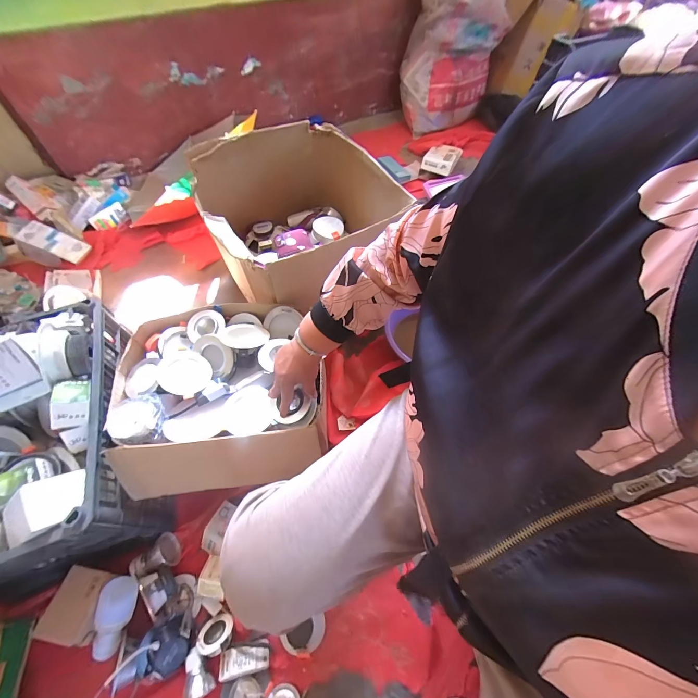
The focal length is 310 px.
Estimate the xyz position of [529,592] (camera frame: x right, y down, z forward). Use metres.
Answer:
(0.107, 0.144, 0.184)

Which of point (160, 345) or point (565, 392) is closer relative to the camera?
point (565, 392)

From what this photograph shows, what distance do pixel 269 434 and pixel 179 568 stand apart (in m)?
0.389

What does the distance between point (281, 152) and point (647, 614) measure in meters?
1.135

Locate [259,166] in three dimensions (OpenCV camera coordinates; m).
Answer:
(-0.276, -0.559, 0.958)

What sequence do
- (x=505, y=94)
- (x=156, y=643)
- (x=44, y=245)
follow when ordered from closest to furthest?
1. (x=156, y=643)
2. (x=44, y=245)
3. (x=505, y=94)

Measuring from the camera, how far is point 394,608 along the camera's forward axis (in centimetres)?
62.9

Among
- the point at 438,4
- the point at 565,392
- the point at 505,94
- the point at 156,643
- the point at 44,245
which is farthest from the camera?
the point at 505,94

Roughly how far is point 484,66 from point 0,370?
7.101 ft

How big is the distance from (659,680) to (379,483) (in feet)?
0.703

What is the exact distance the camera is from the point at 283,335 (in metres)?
0.706

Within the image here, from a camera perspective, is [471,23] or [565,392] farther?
[471,23]

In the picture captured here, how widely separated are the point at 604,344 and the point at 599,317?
1.4 cm

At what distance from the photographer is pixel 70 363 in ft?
1.906

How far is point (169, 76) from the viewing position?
57.65 inches

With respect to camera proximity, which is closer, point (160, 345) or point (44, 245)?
point (160, 345)

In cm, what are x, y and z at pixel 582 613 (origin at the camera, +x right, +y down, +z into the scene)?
(12.9, 14.6, 17.2)

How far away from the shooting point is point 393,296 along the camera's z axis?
43.0 cm

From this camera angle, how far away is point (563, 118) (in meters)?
0.179

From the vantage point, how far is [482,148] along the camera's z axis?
157.9cm

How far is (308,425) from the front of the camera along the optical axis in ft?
1.832

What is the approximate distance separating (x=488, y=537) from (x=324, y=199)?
1073 mm

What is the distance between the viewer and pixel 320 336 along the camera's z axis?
1.588ft
